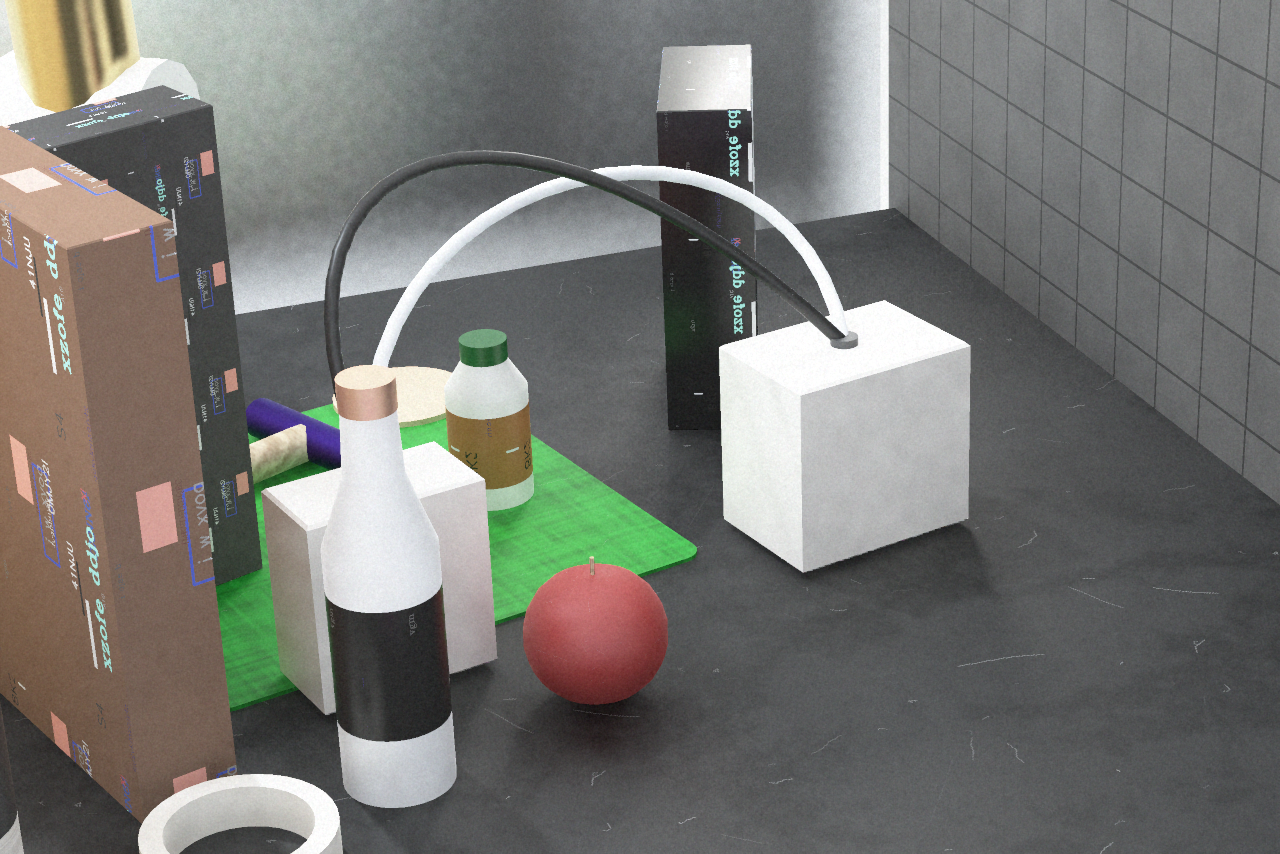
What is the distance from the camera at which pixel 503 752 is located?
4.822 ft

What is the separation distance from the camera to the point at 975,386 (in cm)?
187.9

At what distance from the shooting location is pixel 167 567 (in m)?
1.374

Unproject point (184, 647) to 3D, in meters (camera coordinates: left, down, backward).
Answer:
(0.231, 0.112, -1.395)

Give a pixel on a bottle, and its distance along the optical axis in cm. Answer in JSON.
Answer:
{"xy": [385, 609], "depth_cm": 137.5}

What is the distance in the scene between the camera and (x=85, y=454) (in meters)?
1.337

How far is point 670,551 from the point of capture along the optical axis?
5.474 feet

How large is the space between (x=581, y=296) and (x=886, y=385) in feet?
1.584

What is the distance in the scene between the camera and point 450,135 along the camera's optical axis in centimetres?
212.9

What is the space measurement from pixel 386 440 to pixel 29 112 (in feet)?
1.808

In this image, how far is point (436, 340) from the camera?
1.989 m

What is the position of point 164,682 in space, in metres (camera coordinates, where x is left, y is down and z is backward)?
(0.241, 0.130, -1.395)

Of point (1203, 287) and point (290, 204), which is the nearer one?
point (1203, 287)

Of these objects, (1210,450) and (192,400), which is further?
(1210,450)

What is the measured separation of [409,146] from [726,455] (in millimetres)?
552

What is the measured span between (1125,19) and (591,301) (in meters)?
0.471

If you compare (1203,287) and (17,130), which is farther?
(1203,287)

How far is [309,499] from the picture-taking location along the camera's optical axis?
148.7 centimetres
